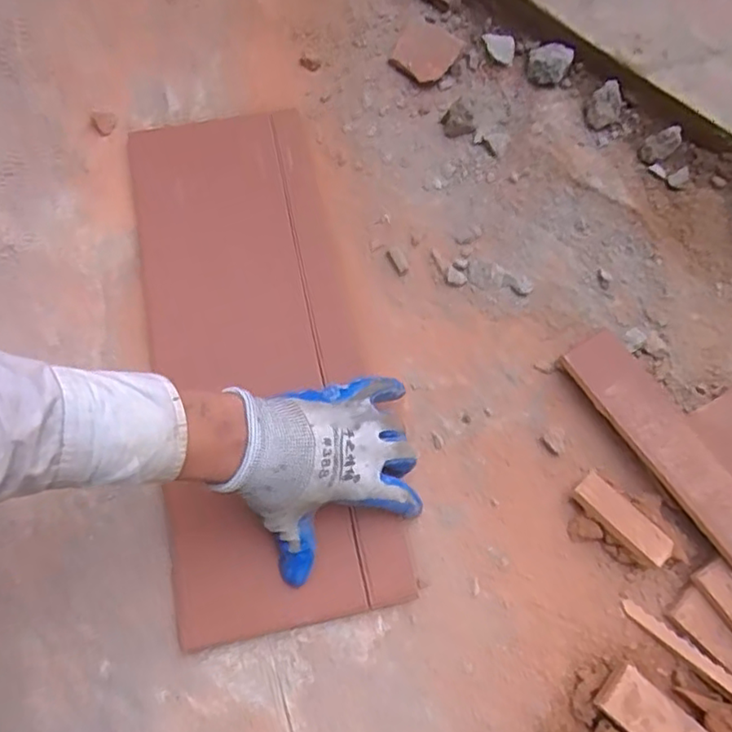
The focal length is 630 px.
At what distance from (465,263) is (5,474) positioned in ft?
1.453

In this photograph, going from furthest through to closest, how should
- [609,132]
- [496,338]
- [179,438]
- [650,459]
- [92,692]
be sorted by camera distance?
[609,132] → [496,338] → [650,459] → [92,692] → [179,438]

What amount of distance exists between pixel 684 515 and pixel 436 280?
0.994 feet

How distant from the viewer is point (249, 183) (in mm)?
624

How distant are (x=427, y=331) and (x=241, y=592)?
0.284m

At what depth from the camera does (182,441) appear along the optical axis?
0.375 meters

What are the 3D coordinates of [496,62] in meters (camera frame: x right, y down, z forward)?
(0.149, -0.345, 0.711)

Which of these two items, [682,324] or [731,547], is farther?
[682,324]

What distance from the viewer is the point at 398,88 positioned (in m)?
0.695

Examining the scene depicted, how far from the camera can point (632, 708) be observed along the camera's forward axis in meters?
0.461

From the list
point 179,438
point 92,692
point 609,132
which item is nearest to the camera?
point 179,438

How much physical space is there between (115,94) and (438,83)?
0.350 m

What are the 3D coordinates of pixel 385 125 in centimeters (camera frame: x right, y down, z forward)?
(2.2, -26.2, 68.2)

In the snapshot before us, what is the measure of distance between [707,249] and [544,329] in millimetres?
194

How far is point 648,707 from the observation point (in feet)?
1.511

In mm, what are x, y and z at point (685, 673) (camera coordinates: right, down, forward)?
(252, 242, 492)

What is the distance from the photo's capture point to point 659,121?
66.9 centimetres

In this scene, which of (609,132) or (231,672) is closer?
(231,672)

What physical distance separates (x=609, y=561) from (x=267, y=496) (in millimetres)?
297

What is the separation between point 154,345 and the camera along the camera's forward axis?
1.888 ft

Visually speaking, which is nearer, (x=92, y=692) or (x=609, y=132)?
(x=92, y=692)

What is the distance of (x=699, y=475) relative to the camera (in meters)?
0.521

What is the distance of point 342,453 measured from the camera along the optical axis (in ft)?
1.478
